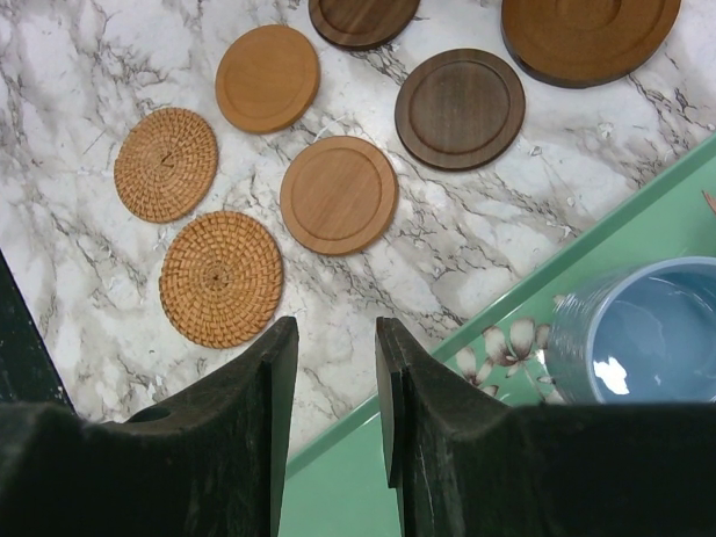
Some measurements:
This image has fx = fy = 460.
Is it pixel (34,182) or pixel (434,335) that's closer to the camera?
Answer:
pixel (434,335)
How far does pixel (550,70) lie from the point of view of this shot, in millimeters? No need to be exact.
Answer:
about 303 mm
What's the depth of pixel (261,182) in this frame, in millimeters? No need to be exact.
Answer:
about 361 mm
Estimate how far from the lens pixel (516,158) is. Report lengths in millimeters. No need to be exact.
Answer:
about 312 mm
